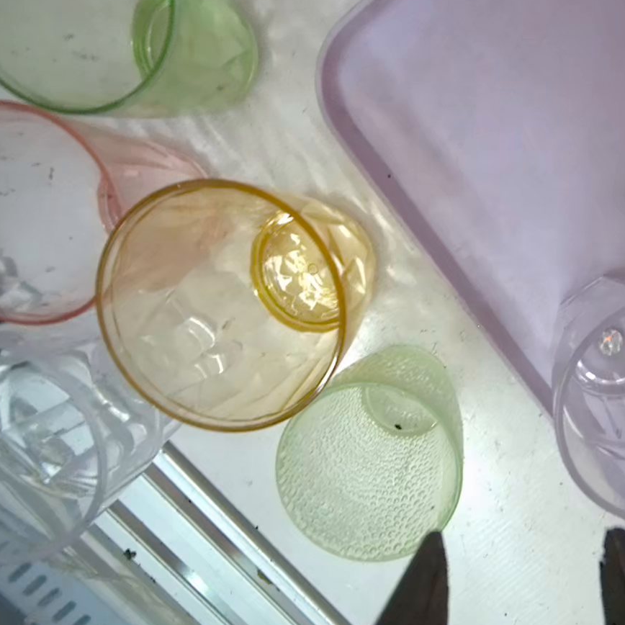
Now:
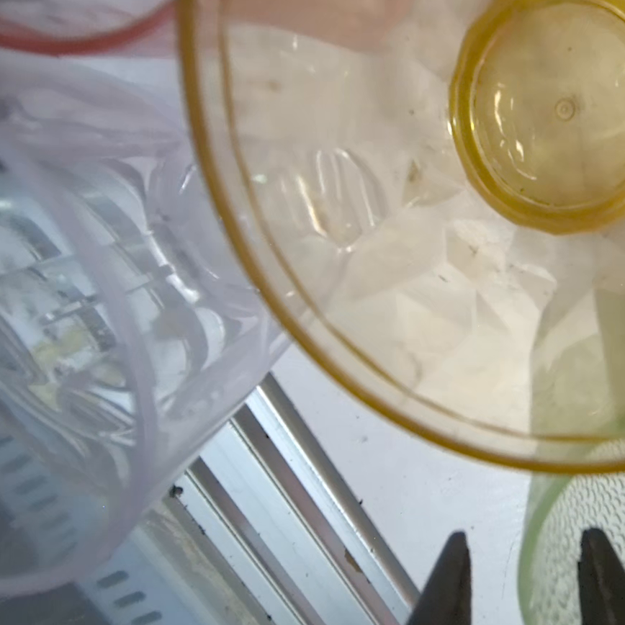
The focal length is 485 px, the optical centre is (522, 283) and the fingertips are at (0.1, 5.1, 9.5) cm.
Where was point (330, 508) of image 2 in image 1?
[239, 539]
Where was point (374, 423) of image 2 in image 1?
[254, 469]
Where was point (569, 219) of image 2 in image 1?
[332, 322]
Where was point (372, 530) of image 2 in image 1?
[269, 546]
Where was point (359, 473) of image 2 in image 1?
[252, 507]
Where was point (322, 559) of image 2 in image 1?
[240, 578]
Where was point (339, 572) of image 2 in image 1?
[255, 586]
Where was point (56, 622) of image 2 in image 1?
out of view
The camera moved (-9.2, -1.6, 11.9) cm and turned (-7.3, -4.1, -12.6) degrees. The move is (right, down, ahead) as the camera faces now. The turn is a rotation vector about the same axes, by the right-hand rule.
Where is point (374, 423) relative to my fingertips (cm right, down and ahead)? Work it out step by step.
Match in image 1: (254, 469)
Lens distortion: small
Without the rotation = (254, 469) rotated by (7.3, 4.1, 12.6) degrees = (280, 342)
Shift in x = 280 - 374 = -94 px
Pixels from centre = 280 - 522 = -242 px
Depth = (focal length * move right - pixels from centre * move ahead) / shift = (485 * (-9.2) - (-242) * 11.9) / (-94) = (-4462 - (-2879.8)) / (-94) = -1582.2 / (-94) = 16.8 cm
Right of the camera: about -5.1 cm
Down from the camera: about 4.5 cm
Offset = (right, down, depth) - fingertips = (-5.1, 4.5, 16.8) - (0.1, 5.1, 9.5) = (-5.2, -0.6, 7.3) cm
Between the fingers? no
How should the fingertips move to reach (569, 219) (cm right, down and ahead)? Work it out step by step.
Match in image 1: (332, 322)
Lens distortion: small
Without the rotation = (332, 322) rotated by (7.3, 4.1, 12.6) degrees = (373, 223)
Shift in x = 373 - 569 = -196 px
Pixels from centre = 373 - 522 = -149 px
Depth = (focal length * move right - pixels from centre * move ahead) / shift = (485 * (-9.2) - (-149) * 11.9) / (-196) = (-4462 - (-1773.1)) / (-196) = -2688.9 / (-196) = 13.7 cm
Right of the camera = (x - centre x) * depth / focal length = (569 - 522) * 13.7 / 485 = 1.3 cm
Down from the camera = (y - centre y) * depth / focal length = (219 - 283) * 13.7 / 485 = -1.8 cm
Offset = (right, down, depth) - fingertips = (1.3, -1.8, 13.7) - (0.1, 5.1, 9.5) = (1.2, -6.9, 4.2) cm
Between the fingers? no
